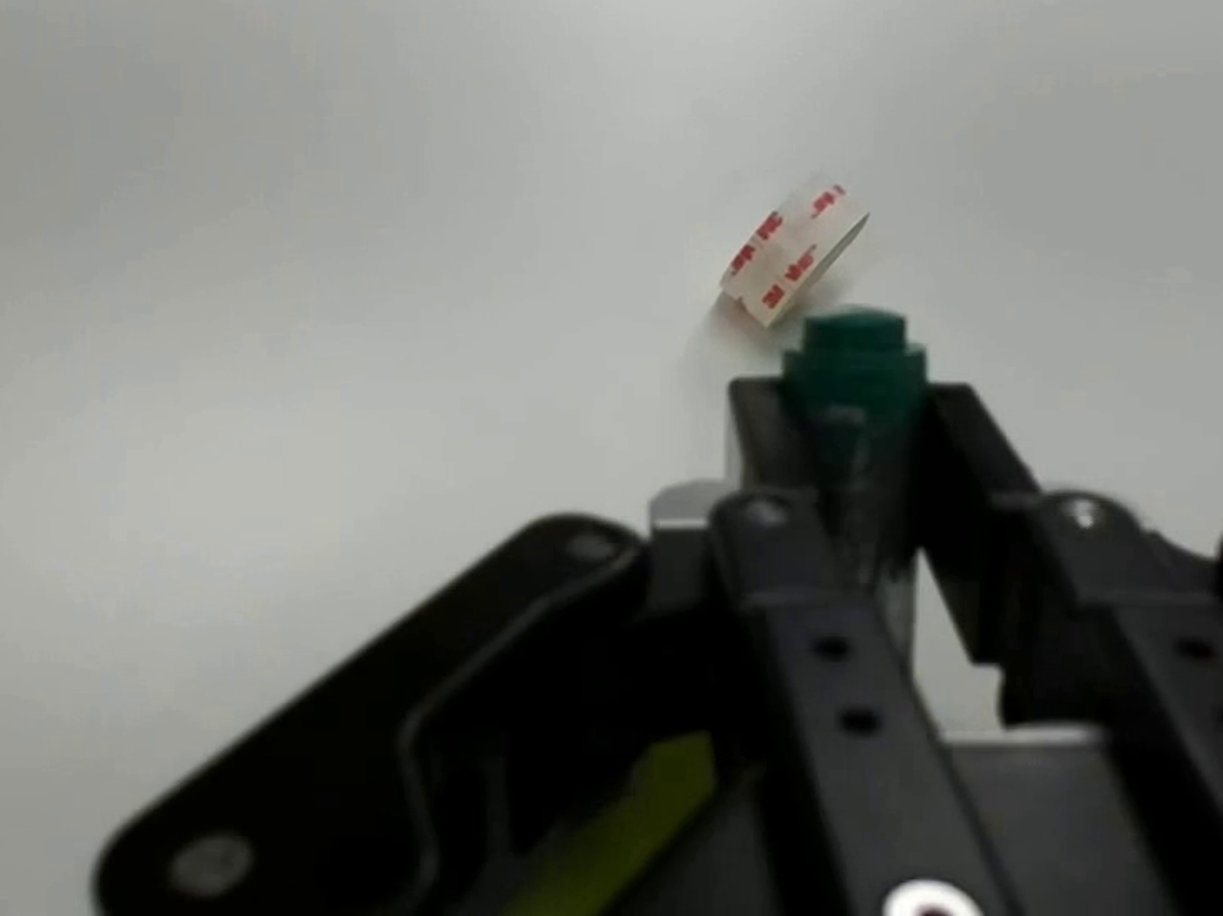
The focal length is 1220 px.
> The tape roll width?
0.021 metres
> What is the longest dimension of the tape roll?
0.042 metres
